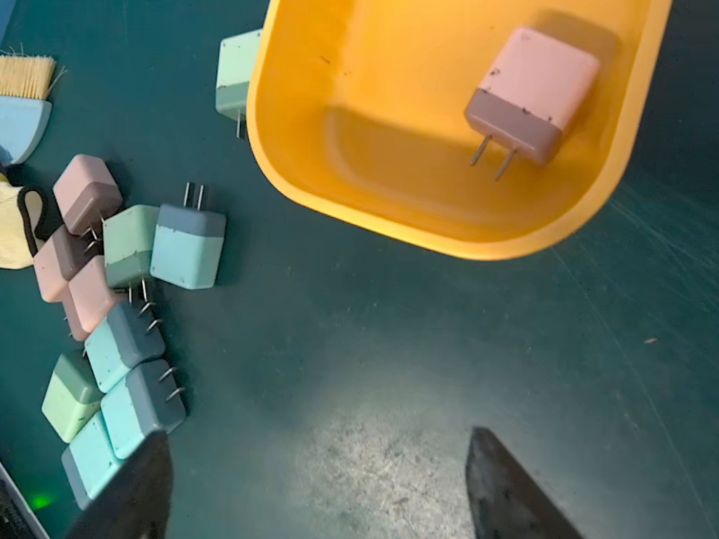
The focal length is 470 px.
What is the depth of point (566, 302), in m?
0.215
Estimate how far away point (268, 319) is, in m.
0.292
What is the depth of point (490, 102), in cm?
21.4
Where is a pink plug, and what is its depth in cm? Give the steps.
Pixel: (532, 96)
Edges: (483, 80), (566, 129)
Apparent size = √((566 - 483)² + (129 - 80)²) = 96 px
Actual size ≈ 4.1 cm
Depth = focal length × actual size / apparent size = 470 × 4.1 / 96 = 20.1 cm
